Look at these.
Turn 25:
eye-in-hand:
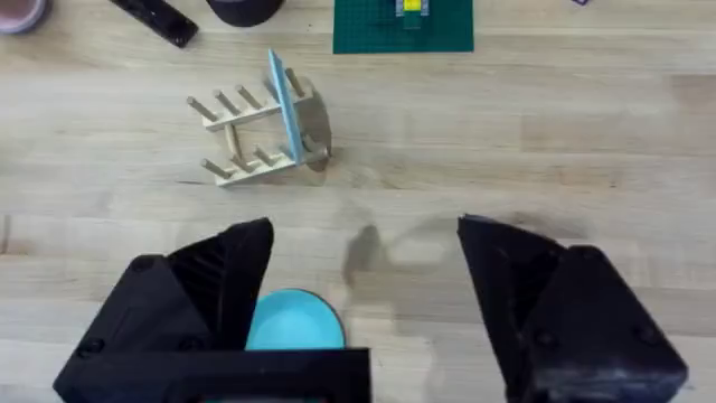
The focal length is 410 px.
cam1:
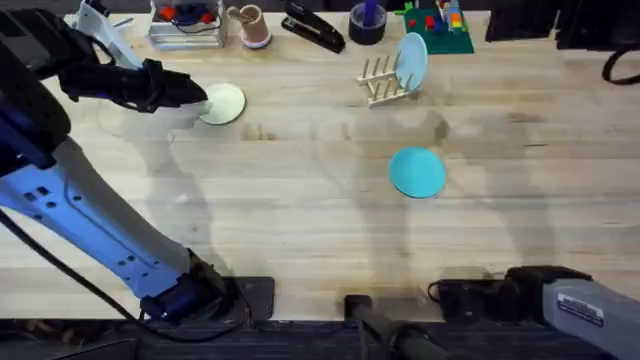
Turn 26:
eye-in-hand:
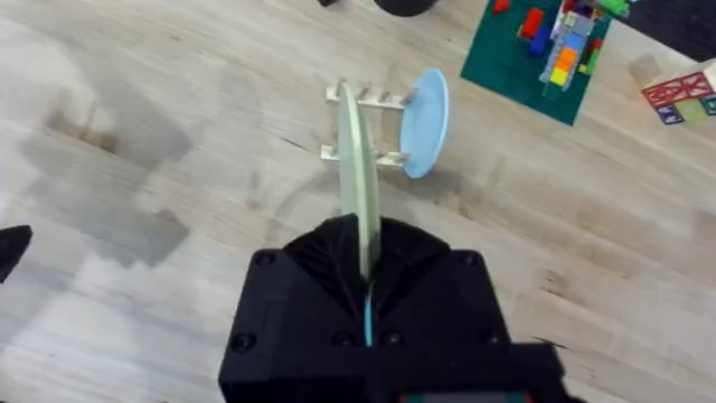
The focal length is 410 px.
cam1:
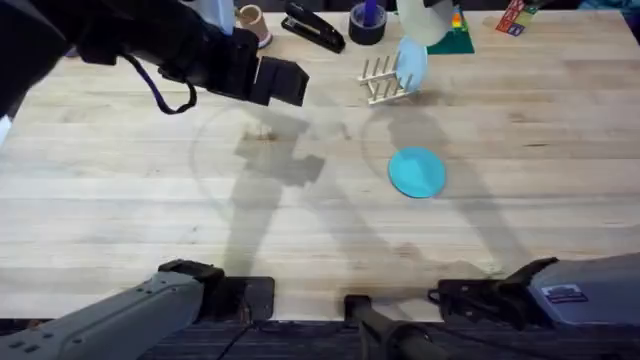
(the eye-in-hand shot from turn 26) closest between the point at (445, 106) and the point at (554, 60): The point at (445, 106)
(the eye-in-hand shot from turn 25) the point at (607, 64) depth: 448 mm
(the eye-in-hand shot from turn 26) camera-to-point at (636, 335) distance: 532 mm
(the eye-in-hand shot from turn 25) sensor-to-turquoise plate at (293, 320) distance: 424 mm
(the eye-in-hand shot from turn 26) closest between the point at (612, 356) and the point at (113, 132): The point at (113, 132)
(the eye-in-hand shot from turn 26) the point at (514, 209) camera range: 511 mm
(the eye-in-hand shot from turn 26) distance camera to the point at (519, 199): 511 mm
